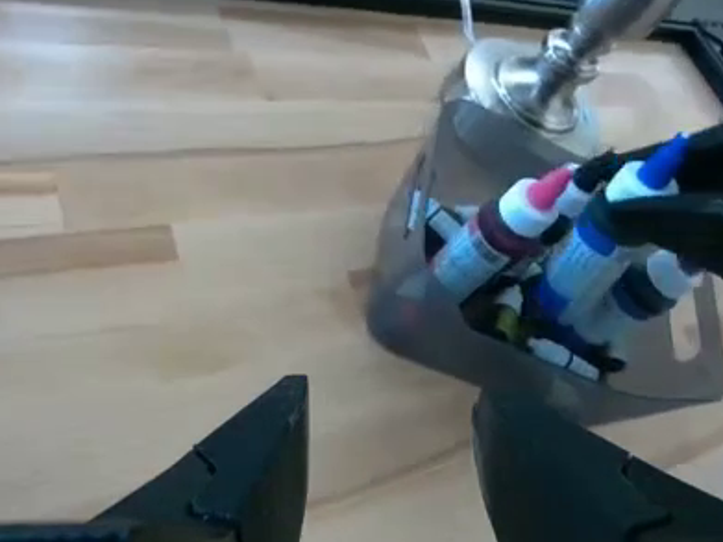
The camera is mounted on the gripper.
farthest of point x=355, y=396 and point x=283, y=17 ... point x=283, y=17
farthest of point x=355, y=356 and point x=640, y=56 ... point x=640, y=56
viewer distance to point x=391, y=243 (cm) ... 34.9
